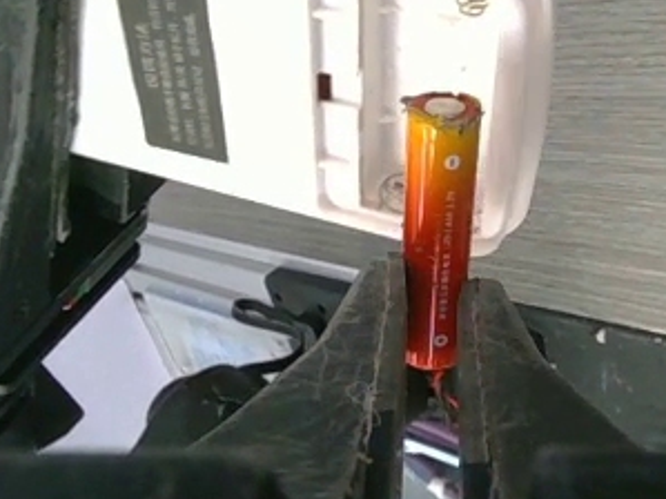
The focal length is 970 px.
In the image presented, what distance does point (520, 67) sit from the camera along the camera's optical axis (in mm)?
137

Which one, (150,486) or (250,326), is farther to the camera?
(250,326)

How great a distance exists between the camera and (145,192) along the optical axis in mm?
222

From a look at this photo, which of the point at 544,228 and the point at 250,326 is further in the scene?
the point at 250,326

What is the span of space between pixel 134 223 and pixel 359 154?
0.09 m

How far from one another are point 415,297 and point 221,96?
5.1cm

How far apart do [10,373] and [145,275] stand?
1.717 feet

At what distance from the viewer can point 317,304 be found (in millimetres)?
545

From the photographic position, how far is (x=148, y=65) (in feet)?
0.53

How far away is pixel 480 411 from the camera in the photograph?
0.297 feet

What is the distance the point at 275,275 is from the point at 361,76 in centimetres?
42.7

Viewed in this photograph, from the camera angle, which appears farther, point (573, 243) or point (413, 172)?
point (573, 243)

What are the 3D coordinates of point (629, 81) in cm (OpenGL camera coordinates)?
(10.2, 5.8, -31.8)

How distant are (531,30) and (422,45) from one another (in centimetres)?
1.7

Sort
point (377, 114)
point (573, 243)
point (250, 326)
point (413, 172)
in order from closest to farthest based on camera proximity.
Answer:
1. point (413, 172)
2. point (377, 114)
3. point (573, 243)
4. point (250, 326)

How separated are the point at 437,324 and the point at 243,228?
0.46 meters

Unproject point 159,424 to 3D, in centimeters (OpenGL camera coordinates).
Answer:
(-7.5, -7.6, -44.4)

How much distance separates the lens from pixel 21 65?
0.525 ft

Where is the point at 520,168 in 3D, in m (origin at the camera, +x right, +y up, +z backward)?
(0.030, 0.013, -0.149)

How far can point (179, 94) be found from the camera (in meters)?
0.16

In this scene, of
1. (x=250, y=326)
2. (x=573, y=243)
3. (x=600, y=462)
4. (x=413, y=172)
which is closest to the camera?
(x=600, y=462)

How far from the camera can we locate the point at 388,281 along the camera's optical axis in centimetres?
13.7

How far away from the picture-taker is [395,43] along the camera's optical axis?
0.14 meters
